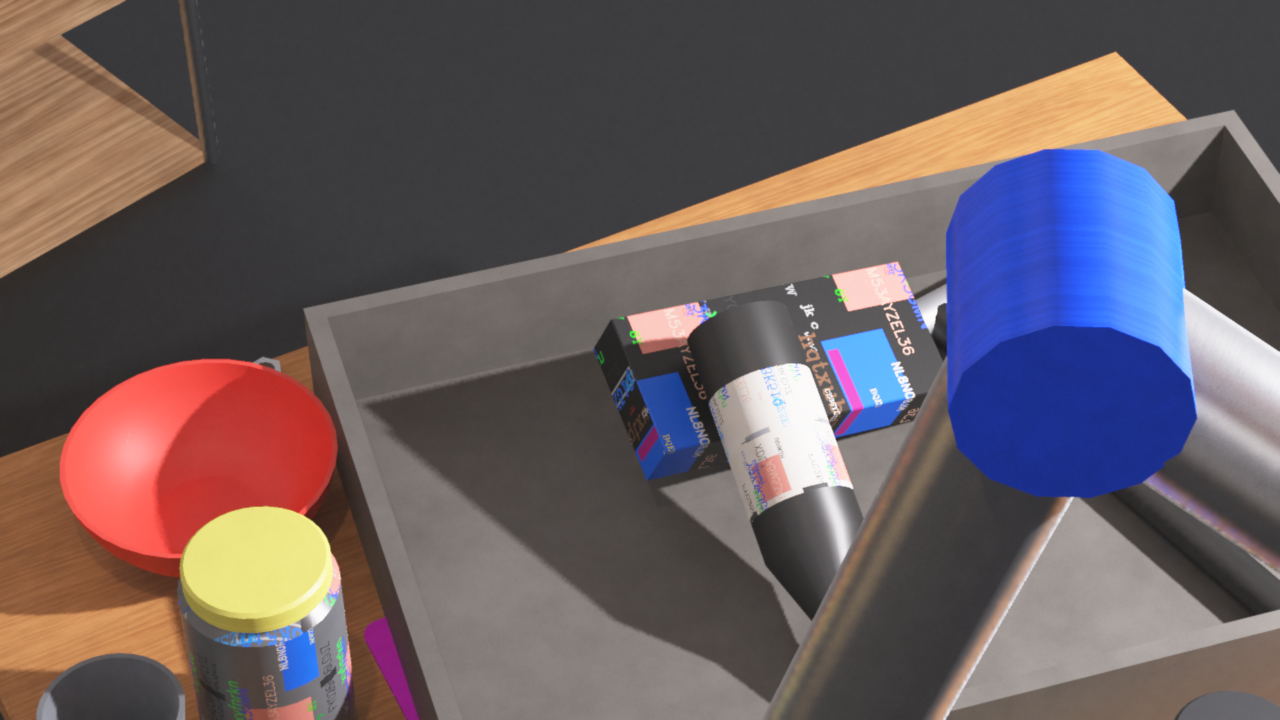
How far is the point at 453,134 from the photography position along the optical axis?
2.95 meters

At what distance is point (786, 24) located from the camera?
3.07 metres

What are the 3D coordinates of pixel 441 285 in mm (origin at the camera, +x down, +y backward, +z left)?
(-44, -1776, 118)

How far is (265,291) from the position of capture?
2786 millimetres

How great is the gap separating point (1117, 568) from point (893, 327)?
19.5 cm

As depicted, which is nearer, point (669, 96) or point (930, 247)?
point (930, 247)

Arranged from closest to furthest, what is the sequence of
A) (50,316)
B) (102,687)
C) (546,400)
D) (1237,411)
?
1. (1237,411)
2. (102,687)
3. (546,400)
4. (50,316)

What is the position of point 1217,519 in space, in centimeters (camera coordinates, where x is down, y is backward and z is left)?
(5.5, -102.8, -19.9)

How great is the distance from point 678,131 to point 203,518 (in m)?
1.28

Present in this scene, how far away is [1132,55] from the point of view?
3.02 m

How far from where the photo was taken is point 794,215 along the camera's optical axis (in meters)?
1.82

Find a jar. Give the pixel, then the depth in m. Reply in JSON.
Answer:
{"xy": [265, 619], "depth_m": 1.504}

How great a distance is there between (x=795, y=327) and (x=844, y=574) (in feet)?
2.05

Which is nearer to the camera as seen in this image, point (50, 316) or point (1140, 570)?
point (1140, 570)

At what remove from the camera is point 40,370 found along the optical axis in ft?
8.90

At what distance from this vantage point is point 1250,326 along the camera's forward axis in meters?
1.85

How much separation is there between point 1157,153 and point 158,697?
72.3 centimetres

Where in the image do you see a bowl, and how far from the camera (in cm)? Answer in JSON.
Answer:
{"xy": [194, 455], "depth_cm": 177.0}

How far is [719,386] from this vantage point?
1.66 meters
